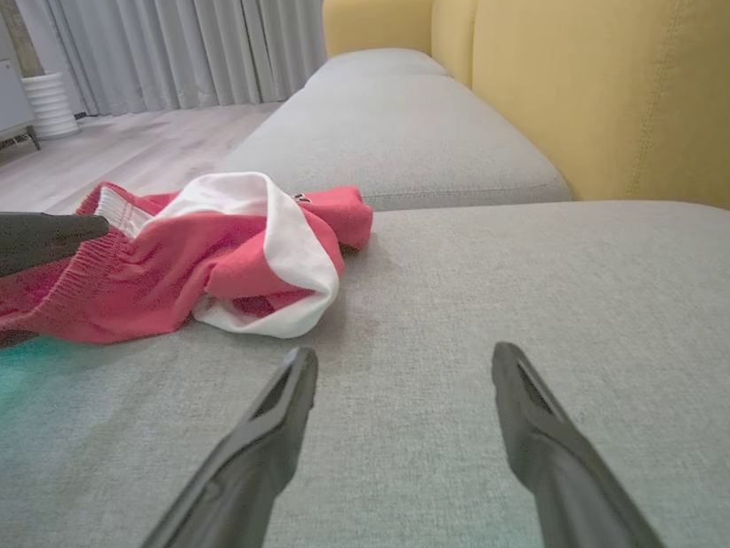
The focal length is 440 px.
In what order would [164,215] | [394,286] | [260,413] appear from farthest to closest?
[394,286]
[164,215]
[260,413]

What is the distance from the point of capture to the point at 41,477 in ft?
0.61

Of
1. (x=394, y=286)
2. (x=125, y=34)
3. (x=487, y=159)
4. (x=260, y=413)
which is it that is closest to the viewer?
(x=260, y=413)

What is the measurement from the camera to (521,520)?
0.485 ft

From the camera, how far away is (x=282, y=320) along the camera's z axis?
0.23 m

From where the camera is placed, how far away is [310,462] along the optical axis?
0.18 m

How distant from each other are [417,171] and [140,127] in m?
3.01

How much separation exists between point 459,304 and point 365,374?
0.264 ft

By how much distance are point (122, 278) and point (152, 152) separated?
8.057 feet

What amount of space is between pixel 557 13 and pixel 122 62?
3.65m

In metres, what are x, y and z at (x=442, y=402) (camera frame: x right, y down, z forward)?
(0.036, 0.060, 0.198)

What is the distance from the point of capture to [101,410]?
0.700 ft

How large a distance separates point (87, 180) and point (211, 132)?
86.4cm

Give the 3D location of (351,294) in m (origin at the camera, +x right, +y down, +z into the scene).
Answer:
(-0.008, 0.013, 0.282)

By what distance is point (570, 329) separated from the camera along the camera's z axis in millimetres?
235

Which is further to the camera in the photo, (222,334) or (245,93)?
(245,93)

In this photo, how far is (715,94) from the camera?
0.47 m

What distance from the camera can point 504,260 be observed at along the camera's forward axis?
31.0 cm

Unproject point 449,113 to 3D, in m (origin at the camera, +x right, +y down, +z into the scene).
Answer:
(0.169, -0.316, 0.896)

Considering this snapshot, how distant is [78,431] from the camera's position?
8.04 inches

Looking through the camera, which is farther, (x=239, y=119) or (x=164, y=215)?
(x=239, y=119)

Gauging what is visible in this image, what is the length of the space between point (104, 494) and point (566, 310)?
0.25 m
